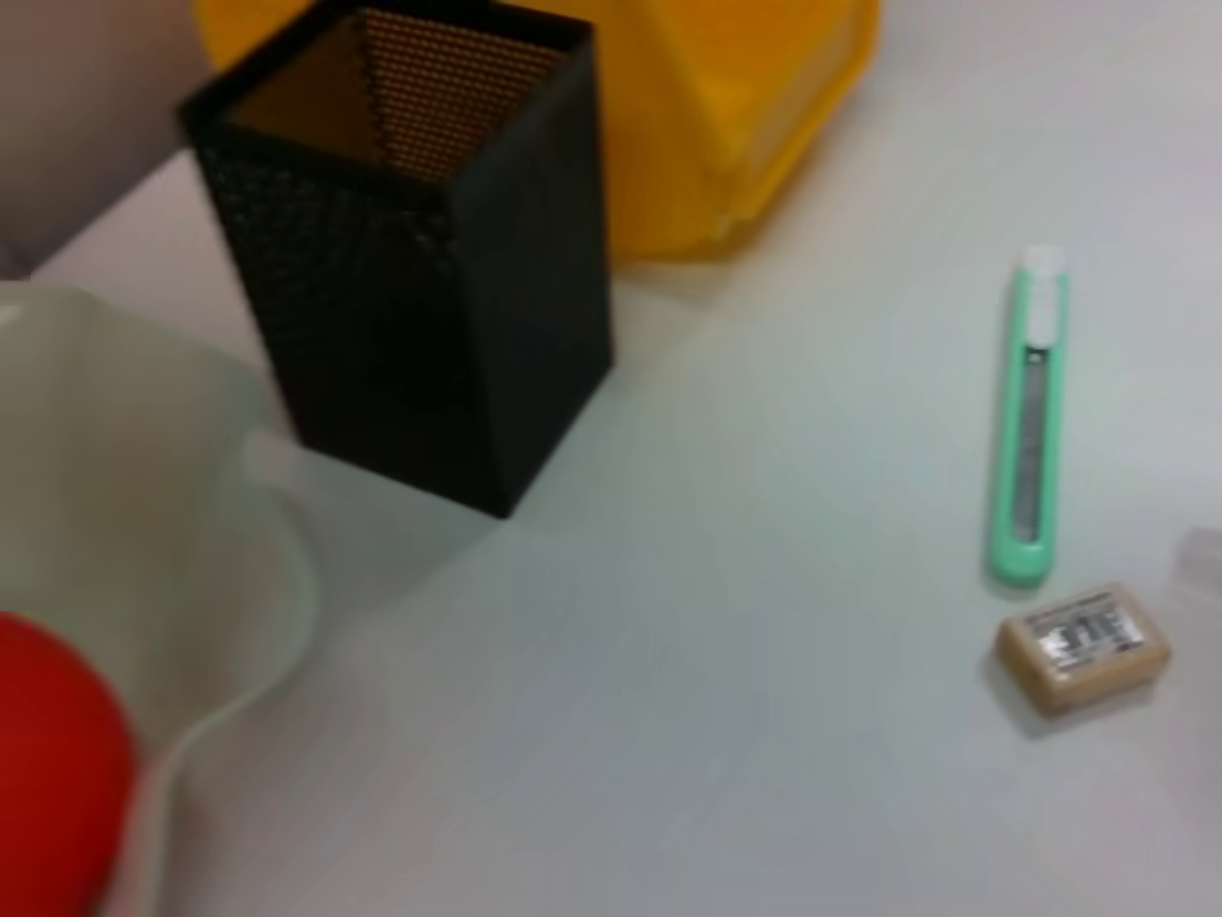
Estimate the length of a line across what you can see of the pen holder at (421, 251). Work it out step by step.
Physical span ≈ 9.5 cm
Opposite edges: (238, 269), (606, 249)
Span in pixels = √((606 - 238)² + (269 - 249)²) = 369 px
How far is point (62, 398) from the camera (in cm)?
30.1
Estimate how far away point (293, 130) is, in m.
0.29
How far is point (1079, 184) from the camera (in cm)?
40.4
